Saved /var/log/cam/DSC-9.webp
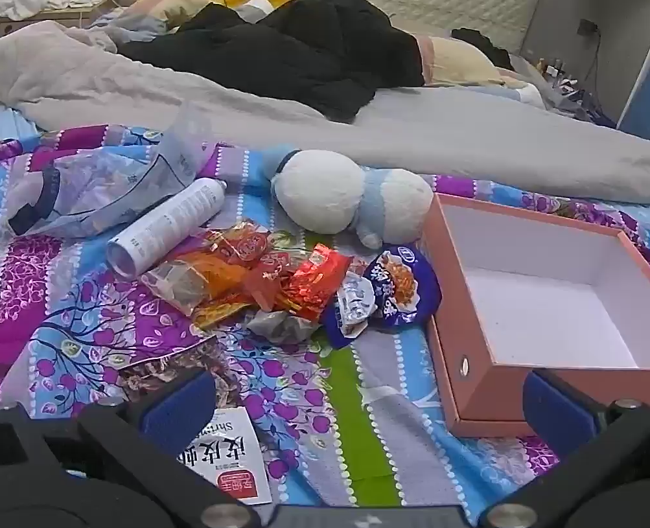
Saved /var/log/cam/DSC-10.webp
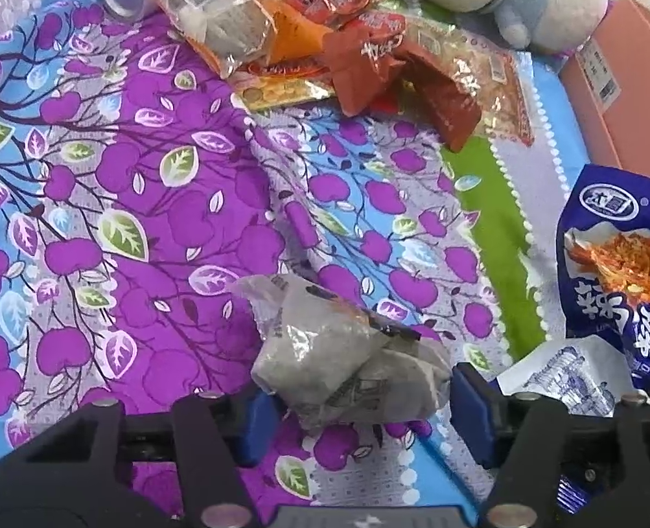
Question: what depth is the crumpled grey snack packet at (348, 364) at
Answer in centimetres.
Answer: 14.0

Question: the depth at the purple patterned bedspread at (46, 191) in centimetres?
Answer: 20.9

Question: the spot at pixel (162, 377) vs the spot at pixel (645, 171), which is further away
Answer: spot at pixel (645, 171)

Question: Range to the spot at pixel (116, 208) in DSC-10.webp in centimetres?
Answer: 21.9

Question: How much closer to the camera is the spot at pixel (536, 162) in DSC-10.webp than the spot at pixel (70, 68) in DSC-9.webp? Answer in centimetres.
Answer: 49.6

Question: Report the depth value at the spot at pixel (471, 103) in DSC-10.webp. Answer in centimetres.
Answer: 30.0

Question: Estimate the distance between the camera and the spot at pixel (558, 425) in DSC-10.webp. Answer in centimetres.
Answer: 8.5

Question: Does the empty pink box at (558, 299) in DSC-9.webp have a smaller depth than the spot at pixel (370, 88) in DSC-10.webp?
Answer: no

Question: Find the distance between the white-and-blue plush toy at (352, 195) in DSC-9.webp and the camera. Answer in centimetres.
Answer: 67.1

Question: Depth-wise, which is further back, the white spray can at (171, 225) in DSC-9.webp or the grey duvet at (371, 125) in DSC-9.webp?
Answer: grey duvet

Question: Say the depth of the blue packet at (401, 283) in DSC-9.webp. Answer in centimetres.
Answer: 59.5

